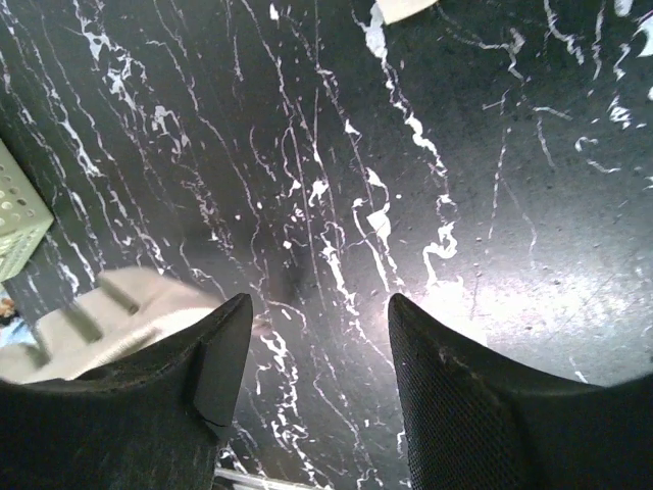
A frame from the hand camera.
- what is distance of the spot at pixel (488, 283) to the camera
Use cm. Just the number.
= 23.8
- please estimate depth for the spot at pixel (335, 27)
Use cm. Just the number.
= 22.5
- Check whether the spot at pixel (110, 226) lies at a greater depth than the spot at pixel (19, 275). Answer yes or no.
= no
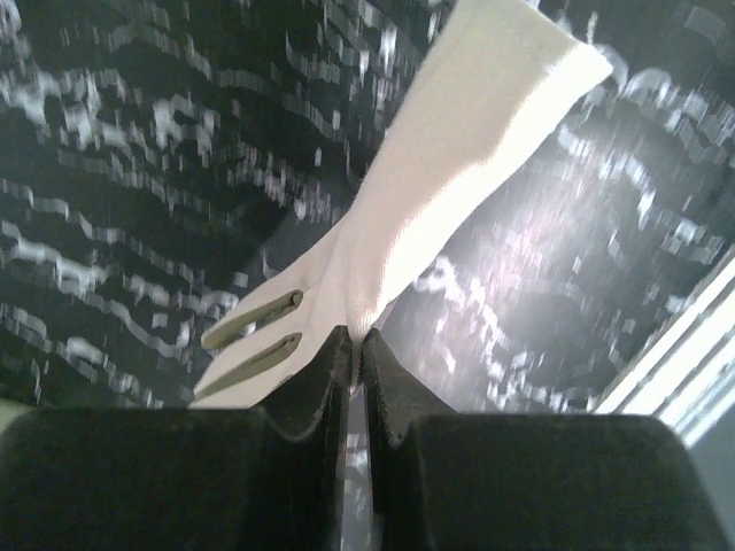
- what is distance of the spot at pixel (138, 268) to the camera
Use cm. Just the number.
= 31.9
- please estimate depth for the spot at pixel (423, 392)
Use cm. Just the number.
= 9.0
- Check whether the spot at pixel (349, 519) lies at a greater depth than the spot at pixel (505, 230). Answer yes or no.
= yes
